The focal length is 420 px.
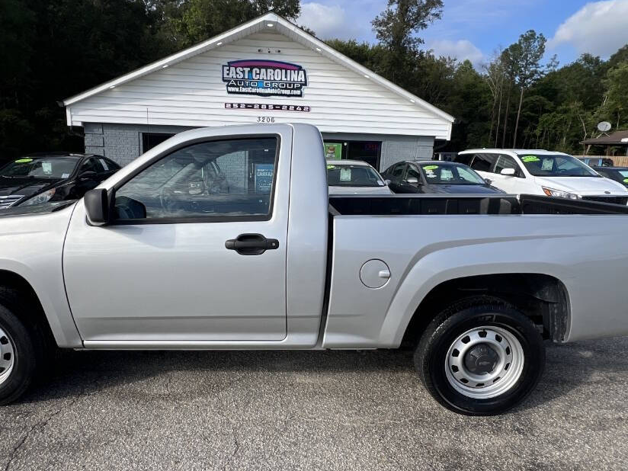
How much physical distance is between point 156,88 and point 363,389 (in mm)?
11439

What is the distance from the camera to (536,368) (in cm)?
288

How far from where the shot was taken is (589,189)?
919 cm

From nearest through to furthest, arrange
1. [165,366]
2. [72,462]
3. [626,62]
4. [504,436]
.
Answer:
[72,462] < [504,436] < [165,366] < [626,62]

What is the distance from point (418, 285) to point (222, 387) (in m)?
1.61

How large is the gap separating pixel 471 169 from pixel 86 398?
379 inches

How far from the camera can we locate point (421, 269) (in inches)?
104

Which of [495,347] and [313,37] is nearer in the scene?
[495,347]

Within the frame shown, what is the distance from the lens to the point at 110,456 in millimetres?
2333

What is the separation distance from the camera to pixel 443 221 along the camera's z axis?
267cm

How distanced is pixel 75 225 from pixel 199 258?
0.82m

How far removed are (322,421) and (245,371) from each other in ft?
2.72

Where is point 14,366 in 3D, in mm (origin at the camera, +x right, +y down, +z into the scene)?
(-1984, 863, 2647)

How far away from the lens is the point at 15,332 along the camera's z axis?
2.59 meters

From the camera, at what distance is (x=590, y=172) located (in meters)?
10.4

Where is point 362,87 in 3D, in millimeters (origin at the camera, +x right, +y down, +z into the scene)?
(1463, -4634, 13109)

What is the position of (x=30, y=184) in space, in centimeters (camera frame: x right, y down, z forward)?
(-533, -97, 747)

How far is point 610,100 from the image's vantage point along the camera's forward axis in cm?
5416

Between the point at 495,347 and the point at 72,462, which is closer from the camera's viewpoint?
the point at 72,462

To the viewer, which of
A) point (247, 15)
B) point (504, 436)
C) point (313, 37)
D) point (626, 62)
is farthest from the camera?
point (626, 62)

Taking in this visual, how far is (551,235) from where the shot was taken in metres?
2.74

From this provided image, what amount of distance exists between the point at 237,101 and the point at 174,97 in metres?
1.84

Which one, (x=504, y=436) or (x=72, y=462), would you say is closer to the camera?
(x=72, y=462)
